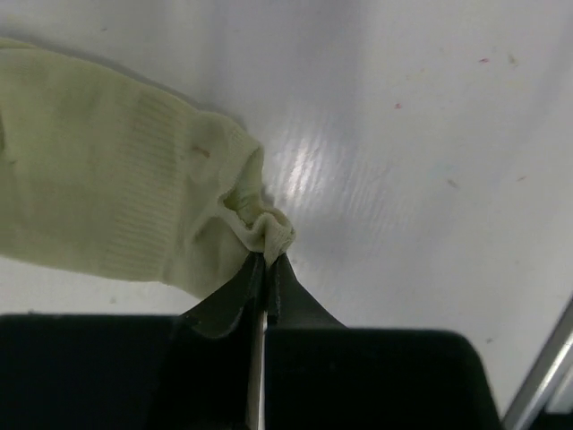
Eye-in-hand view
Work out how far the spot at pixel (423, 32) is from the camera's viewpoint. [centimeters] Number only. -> 14.1
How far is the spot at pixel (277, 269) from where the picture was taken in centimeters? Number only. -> 11.7
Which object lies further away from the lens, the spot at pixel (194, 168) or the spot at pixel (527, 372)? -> spot at pixel (527, 372)
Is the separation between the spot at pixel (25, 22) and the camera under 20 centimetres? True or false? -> true
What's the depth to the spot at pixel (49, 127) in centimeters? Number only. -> 12.2
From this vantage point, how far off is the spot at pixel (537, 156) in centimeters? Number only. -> 17.4
